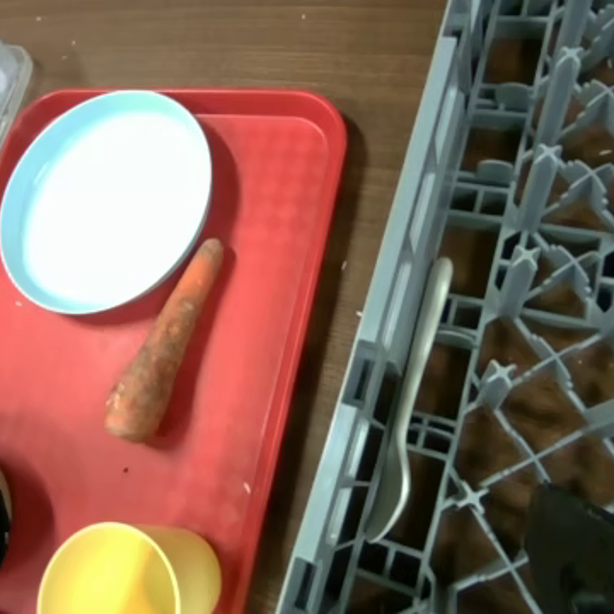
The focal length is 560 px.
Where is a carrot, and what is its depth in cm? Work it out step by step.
Position in the image: (140, 393)
Edge pixels: (121, 436), (218, 240)
Size in pixels = √((218 − 121)² + (436 − 240)²) = 219 px
True size ≈ 14.2 cm
Depth = focal length × true size ÷ size in pixels = 560 × 14.2 ÷ 219 = 36.3 cm
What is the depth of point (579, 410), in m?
0.28
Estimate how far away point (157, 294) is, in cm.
39.9
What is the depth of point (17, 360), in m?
0.42
